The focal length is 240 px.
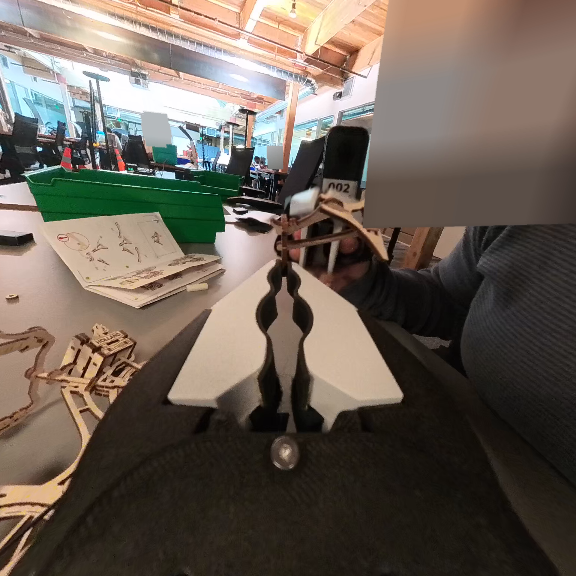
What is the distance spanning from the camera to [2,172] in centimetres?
336.1

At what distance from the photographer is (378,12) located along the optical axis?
382.6 cm

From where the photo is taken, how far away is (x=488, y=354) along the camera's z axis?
0.725ft

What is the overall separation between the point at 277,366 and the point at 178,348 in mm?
160

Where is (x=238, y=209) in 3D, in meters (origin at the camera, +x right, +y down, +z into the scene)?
(-0.175, -0.275, 0.850)

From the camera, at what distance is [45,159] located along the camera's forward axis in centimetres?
377.2

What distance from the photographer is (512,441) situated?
19.1 centimetres

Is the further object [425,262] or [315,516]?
[425,262]

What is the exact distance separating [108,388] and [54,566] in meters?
0.141

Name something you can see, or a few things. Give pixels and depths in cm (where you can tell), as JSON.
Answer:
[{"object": "grey tabletop", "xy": [62, 280], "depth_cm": 30.3}, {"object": "small white cylindrical stick", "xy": [197, 287], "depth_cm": 32.5}, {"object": "pale laser-cut plywood winged sub-assembly", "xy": [330, 224]}]

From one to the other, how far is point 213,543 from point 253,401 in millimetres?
32

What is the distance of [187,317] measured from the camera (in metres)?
0.274

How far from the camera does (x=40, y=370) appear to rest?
14.6cm

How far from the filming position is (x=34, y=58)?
15.438ft

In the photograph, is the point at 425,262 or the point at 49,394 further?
the point at 425,262

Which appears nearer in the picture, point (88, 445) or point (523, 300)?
point (88, 445)

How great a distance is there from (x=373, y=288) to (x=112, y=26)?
6707mm

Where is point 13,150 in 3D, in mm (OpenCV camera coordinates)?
(-3536, -1765, 3108)
